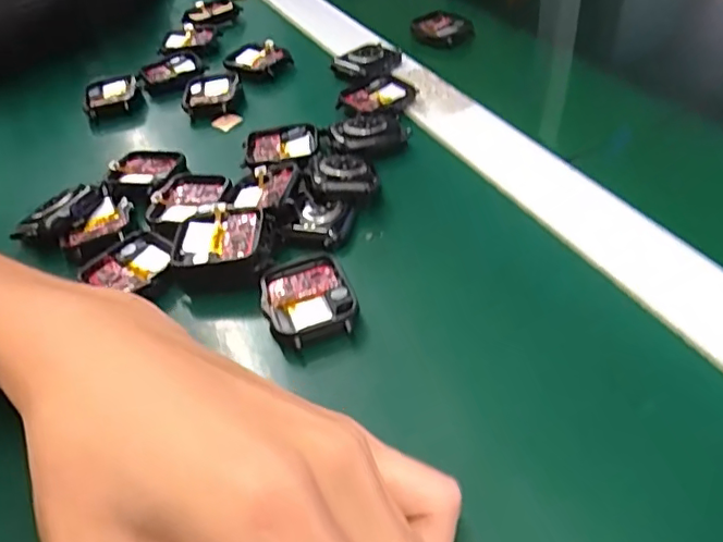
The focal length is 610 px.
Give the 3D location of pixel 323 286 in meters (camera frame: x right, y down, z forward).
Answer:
(-0.017, 0.007, 0.269)

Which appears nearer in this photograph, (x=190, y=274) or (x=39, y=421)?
(x=39, y=421)

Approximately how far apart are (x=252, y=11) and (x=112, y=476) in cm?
48.2

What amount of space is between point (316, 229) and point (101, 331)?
0.454 feet

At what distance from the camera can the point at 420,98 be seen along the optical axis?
15.24 inches

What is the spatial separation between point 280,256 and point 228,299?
0.103ft

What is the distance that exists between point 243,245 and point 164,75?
0.745 feet

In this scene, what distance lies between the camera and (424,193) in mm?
327

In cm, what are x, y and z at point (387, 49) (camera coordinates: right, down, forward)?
(1.8, -15.9, 43.5)

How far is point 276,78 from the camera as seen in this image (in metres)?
0.44

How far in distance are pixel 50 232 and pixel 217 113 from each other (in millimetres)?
138

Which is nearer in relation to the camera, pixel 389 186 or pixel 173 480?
pixel 173 480

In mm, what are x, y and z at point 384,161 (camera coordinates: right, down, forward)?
(13, -62, 347)

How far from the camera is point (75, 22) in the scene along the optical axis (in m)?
0.49

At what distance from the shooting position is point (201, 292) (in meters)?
0.28

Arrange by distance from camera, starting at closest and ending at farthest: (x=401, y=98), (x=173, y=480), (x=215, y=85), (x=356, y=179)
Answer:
(x=173, y=480), (x=356, y=179), (x=401, y=98), (x=215, y=85)

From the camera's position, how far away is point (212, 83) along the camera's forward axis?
422mm

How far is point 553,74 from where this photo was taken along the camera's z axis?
0.89m

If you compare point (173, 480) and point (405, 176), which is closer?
point (173, 480)

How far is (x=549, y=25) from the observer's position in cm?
84.2

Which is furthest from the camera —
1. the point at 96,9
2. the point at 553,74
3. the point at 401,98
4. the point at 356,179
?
the point at 553,74

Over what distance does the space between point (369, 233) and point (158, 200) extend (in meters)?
0.12

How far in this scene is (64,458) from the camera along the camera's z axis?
0.507 ft
